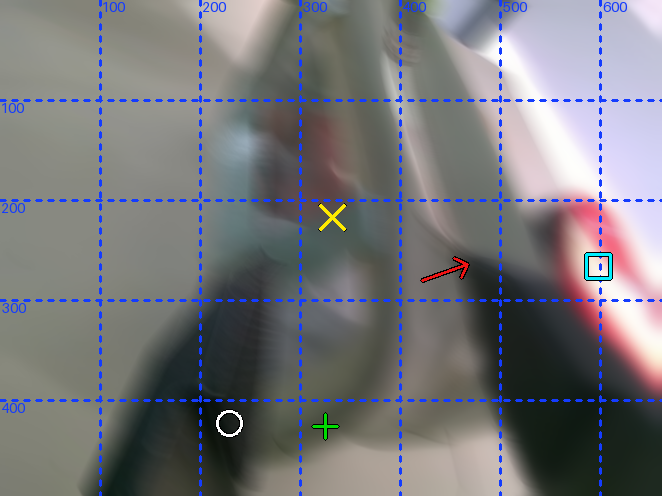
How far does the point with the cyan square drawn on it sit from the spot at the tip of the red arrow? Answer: 37.7 cm.
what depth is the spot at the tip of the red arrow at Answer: 10.5 cm.
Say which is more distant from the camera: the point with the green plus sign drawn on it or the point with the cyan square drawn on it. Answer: The point with the cyan square drawn on it.
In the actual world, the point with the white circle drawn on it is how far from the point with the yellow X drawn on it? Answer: 7.5 cm.
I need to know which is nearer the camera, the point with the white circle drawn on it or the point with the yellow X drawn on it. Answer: The point with the white circle drawn on it.
